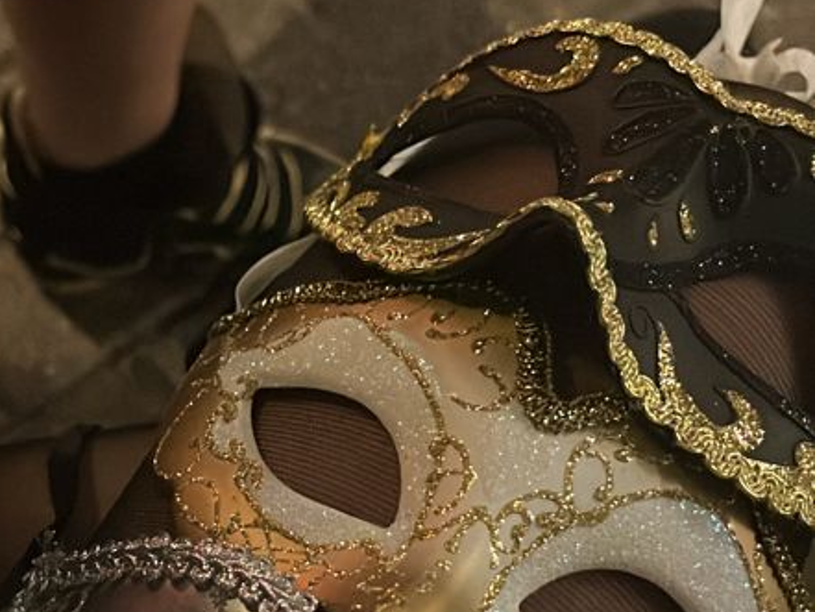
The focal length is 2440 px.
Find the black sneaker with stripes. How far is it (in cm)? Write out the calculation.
Pixel: (163, 191)
Edges: (8, 228), (337, 161)
Size in the image = √((337 - 8)² + (228 - 161)²) = 336 px
Actual size ≈ 19.0 cm
Distance = focal length × actual size / size in the image = 2440 × 19.0 / 336 = 138.0 cm
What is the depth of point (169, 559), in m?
0.82
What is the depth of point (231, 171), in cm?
138.0
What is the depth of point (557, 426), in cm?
81.6
